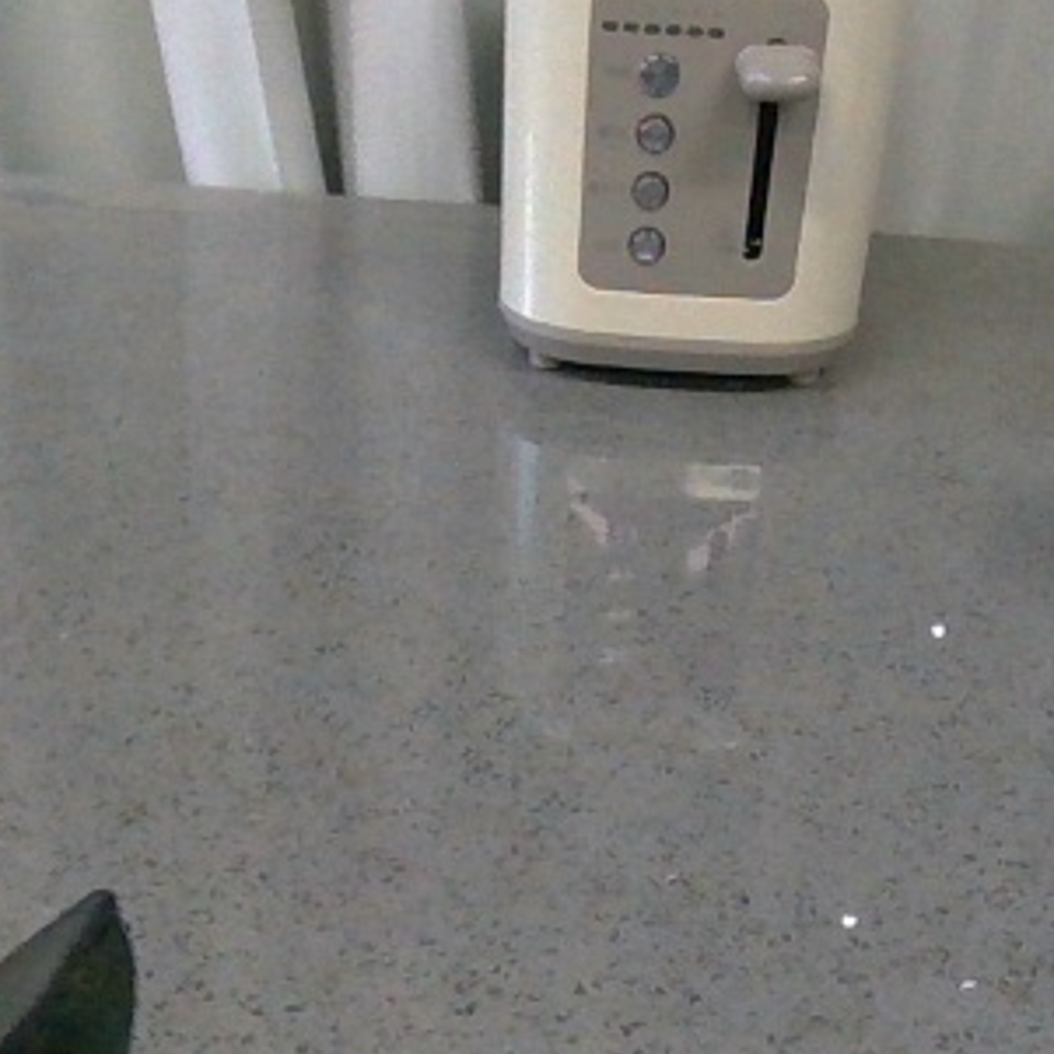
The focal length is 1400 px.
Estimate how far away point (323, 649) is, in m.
0.416
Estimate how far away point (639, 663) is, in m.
0.413
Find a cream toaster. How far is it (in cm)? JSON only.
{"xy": [702, 8], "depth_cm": 50.2}
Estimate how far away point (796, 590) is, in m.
0.453
